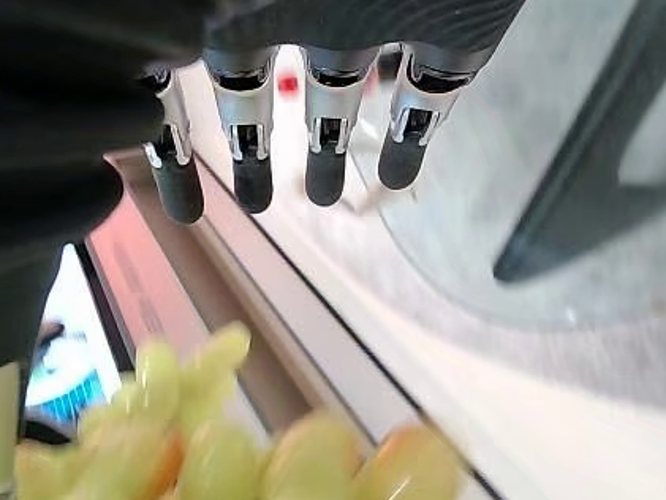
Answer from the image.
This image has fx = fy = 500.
Along the viewing direction, how far away is the surface at <114, 206> in centimetres?
Around 6.3 cm.
Verify: the surface at <264, 21> has smaller depth from the camera than the surface at <165, 171>.
Yes.
does the camera sit more than 20 cm from the surface at <266, 130>
No.
Camera distance of the surface at <445, 5> in centimetres?
Around 8.1 cm.
Give the 3D distance separating the surface at <420, 2> and the surface at <264, 21>. In centimetres, please.
Around 2.4 cm.
